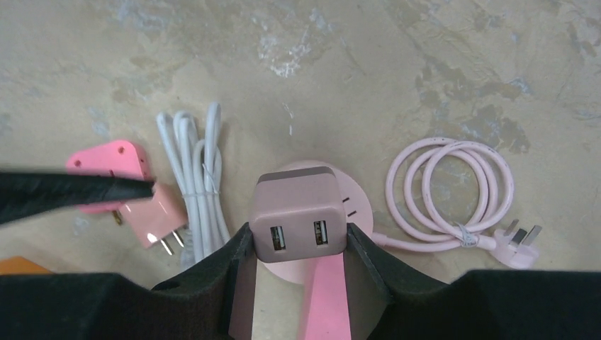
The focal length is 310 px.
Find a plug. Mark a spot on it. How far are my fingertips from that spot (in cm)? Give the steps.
Where the fingertips would meet: at (302, 228), depth ≈ 14.8 cm
Plug: at (297, 223), depth ≈ 12.5 cm
Forward = object depth - fingertip depth = 12.5 - 14.8 = -2.3 cm
Right of the fingertips ≈ -0.2 cm
Down from the fingertips ≈ -0.6 cm
Distance = sqrt(forward^2 + right^2 + down^2) = sqrt((-2.3)^2 + (-0.2)^2 + (-0.6)^2) = 2.4 cm
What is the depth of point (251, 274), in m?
0.098
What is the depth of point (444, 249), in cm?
27.2
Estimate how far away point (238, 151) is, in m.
0.287
